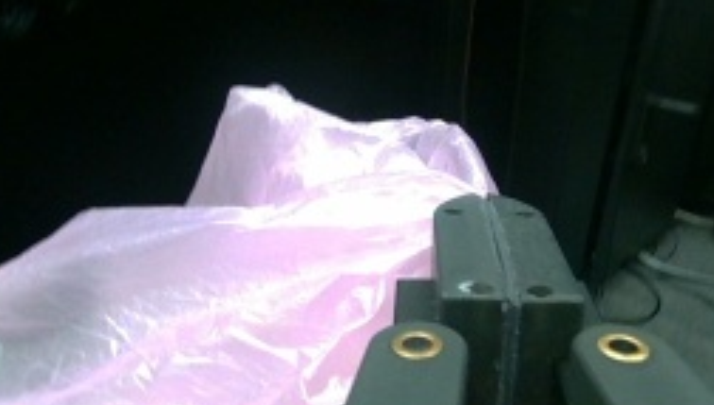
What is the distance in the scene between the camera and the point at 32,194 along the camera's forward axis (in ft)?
3.664

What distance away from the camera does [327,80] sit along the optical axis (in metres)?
1.437

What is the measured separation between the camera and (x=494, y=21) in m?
1.507

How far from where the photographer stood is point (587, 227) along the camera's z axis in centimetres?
163.9

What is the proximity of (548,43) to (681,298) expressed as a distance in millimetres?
898

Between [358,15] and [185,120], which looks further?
[358,15]

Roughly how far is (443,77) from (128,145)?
29.68 inches

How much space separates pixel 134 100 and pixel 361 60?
544mm

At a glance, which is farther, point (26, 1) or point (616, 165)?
point (616, 165)

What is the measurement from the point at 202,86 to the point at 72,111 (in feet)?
0.792

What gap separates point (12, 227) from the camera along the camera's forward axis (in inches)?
43.92

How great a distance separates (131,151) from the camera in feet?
3.942

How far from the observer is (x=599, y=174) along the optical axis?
1.548 metres

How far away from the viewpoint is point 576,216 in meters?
1.649

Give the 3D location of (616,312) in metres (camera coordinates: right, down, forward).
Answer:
(0.760, 0.324, 1.733)

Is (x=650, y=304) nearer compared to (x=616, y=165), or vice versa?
(x=616, y=165)

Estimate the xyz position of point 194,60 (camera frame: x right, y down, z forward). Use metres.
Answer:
(-0.308, -0.272, 1.212)

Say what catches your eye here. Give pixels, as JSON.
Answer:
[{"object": "pink bag", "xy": [174, 315]}]
